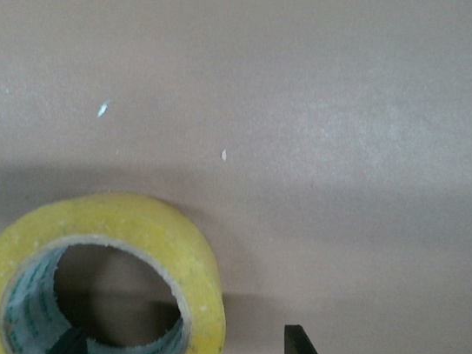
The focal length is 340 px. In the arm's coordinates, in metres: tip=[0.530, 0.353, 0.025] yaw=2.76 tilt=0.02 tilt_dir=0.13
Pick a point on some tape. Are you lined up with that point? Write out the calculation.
Tape: pixel (11, 317)
Going straight down, the gripper lands at: (185, 332)
Gap right in the image ≈ -0.074 m
Gap up in the image ≈ 0.016 m
Image right, in the arm's axes = (cos(yaw), sin(yaw)) = (cos(2.76), sin(2.76)) = (-0.928, 0.372)
Image up, in the arm's axes = (-sin(yaw), cos(yaw)) = (-0.372, -0.928)
Move = gap right · image right + gap up · image up = -0.074 · (-0.928, 0.372) + 0.016 · (-0.372, -0.928) = (0.063, -0.042) m
New position = tip + move = (0.530, 0.353) + (0.063, -0.042) = (0.593, 0.311) m
Distance to move = √(0.063² + (-0.042)²) = 0.076 m
Lined up (within 0.02 m)? 0.076 ≥ 0.02, so no
